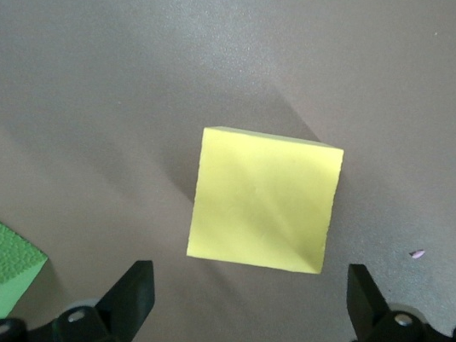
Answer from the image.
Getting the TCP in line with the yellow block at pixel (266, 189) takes 0.8 cm right and 4.8 cm up.
